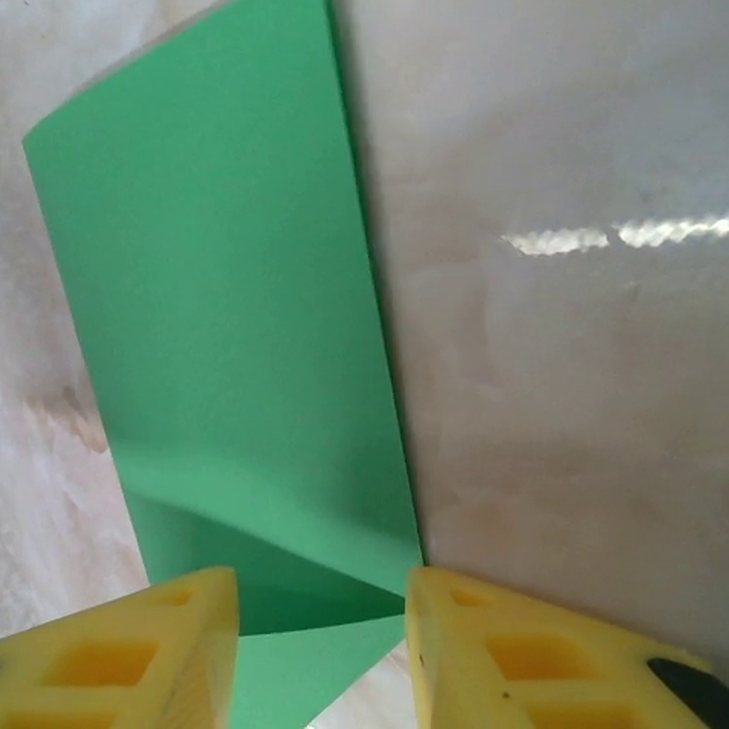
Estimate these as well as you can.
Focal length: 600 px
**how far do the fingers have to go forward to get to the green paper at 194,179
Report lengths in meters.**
I'd say 0.040 meters.

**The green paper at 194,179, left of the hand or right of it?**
Left, that's it.

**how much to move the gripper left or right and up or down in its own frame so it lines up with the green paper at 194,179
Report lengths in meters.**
It's 0.022 meters left and 0.057 meters up.

